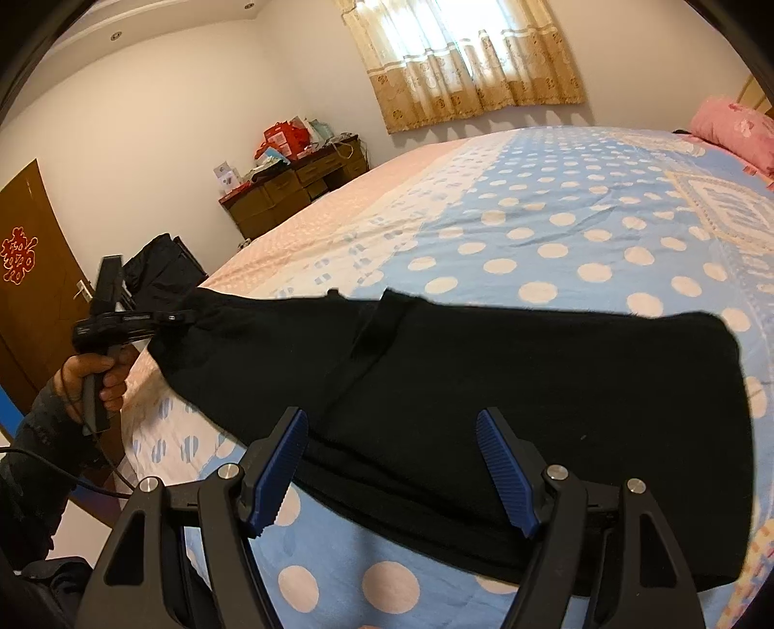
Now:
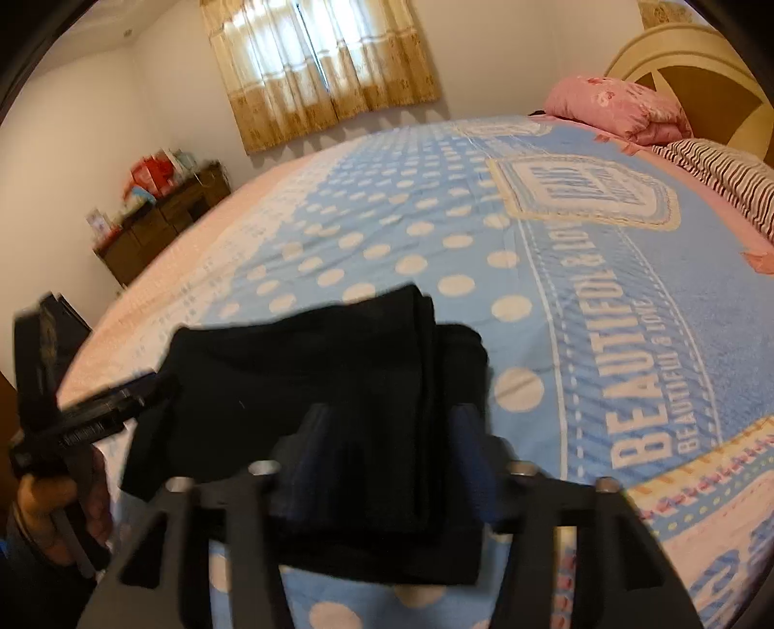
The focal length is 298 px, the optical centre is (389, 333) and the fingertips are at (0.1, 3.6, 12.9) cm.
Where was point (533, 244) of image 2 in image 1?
[733, 263]
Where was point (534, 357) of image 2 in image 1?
[761, 370]
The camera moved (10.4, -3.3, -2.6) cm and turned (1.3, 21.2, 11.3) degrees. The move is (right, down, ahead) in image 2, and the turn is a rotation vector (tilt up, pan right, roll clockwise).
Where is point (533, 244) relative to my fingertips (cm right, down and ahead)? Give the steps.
In image 1: (733, 263)
Lens distortion: too large to triangulate
Depth by eye ≈ 26.4 cm
Right of the camera ≈ 14.3 cm
Down from the camera ≈ -9.0 cm
Offset = (right, down, depth) - fingertips = (14.3, -9.0, 26.4) - (0.1, 3.6, 12.9) = (14.2, -12.6, 13.5) cm
If I closed now, would that point be between the fingertips? no
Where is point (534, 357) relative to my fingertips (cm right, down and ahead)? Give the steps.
In image 1: (761, 370)
Lens distortion: too large to triangulate
Depth by eye ≈ 17.6 cm
Right of the camera ≈ 9.3 cm
Down from the camera ≈ 1.5 cm
Offset = (right, down, depth) - fingertips = (9.3, 1.5, 17.6) - (0.1, 3.6, 12.9) = (9.2, -2.1, 4.7) cm
If I closed now, would that point be between the fingertips? no
